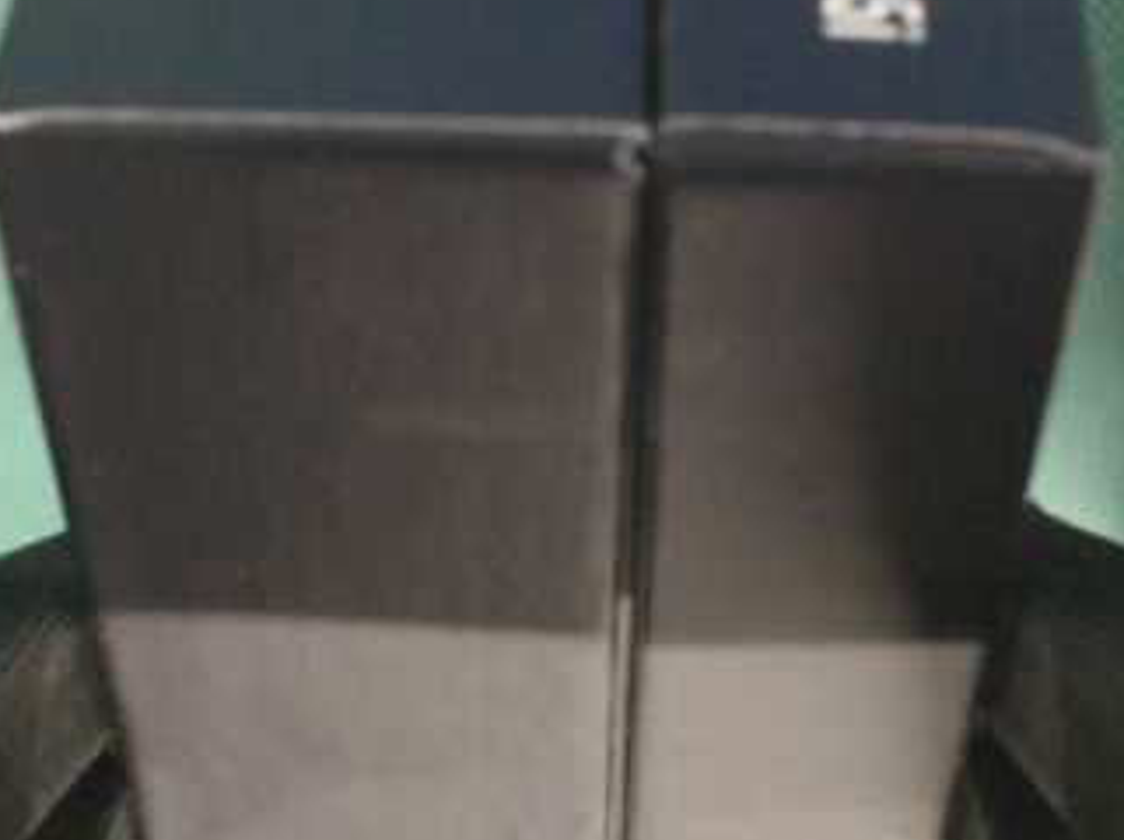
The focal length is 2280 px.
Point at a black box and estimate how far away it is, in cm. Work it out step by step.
Location: (544, 453)
Edge pixels: (47, 418), (1041, 418)
Size in pixels = 1041 - 47 = 994 px
Physical size: about 4.6 cm
Distance = focal length * physical size / size in pixels = 2280 * 4.6 / 994 = 10.6 cm
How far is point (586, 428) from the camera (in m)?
0.106
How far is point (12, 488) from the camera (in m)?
0.277
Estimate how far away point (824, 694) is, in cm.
11.9
